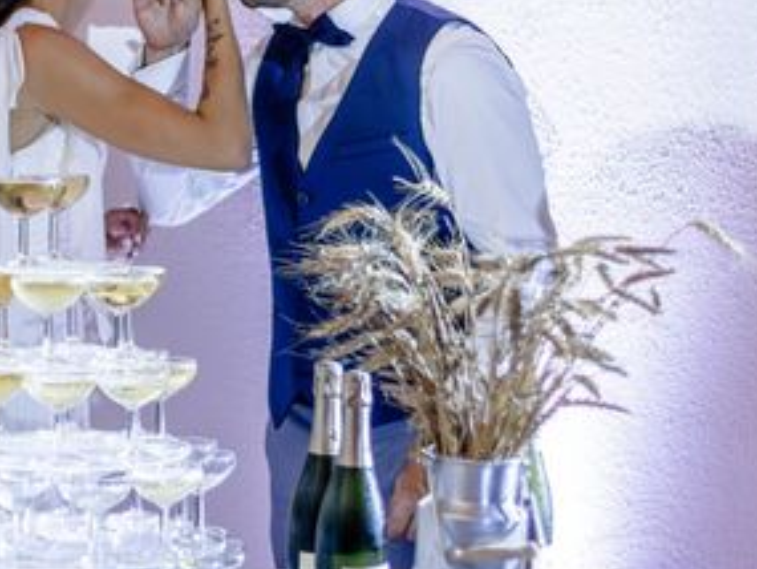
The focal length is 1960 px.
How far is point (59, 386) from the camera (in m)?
2.389
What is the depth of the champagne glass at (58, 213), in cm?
278.7
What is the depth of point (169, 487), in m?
2.385
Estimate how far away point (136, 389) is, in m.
2.439
